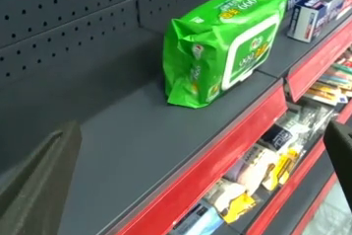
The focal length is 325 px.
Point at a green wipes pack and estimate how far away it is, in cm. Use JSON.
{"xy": [225, 45], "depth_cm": 36.5}
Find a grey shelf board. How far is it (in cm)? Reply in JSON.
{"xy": [112, 149], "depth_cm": 36.2}
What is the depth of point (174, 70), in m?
0.404
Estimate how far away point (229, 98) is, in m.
0.433
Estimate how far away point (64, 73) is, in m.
0.490
